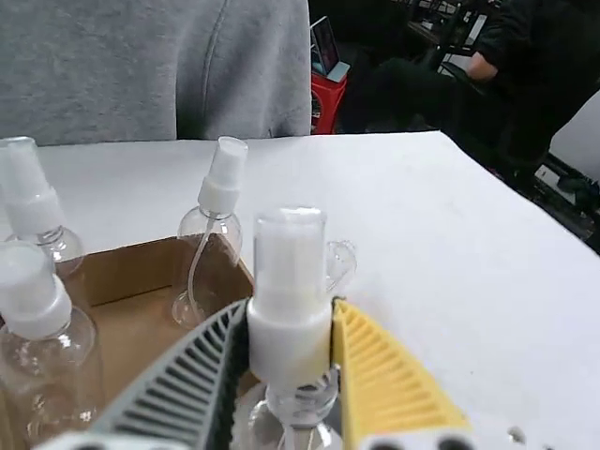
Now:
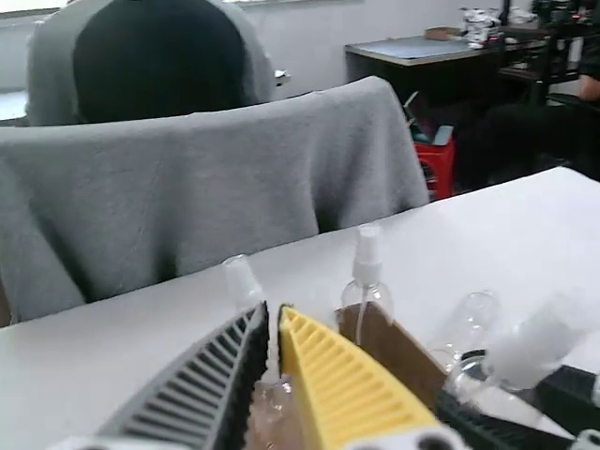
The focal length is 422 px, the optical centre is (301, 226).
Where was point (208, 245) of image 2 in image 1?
[16, 115]
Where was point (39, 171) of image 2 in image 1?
out of view
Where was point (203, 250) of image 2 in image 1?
[8, 121]
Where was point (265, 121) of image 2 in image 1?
out of view
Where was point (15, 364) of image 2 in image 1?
out of view
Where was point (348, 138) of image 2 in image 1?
[236, 27]
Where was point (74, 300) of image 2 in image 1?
out of view
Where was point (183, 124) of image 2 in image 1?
out of view
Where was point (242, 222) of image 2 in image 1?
[72, 96]
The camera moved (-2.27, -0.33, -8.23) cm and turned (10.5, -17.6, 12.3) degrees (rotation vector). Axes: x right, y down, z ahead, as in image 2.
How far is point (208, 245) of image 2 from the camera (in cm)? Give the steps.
Same point in image 1: (16, 115)
Lens distortion: small
With the camera's turn undone = (16, 115) rotated by (-10.5, 17.6, -12.3) degrees = (173, 245)
Parallax in x = 173 - 208 = -35 px
Pixels from centre = 173 - 301 = -128 px
Depth = (focal length · move right - pixels from centre · move ahead) / parallax = (422 · (-2.27) - (-128) · (-8.23)) / (-35) = (-957.94 - 1053.44) / (-35) = -2011.38 / (-35) = 57.5 cm
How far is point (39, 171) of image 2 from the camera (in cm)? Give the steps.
Same point in image 1: out of view, so can't triangulate
Depth by eye ≈ 46.2 cm
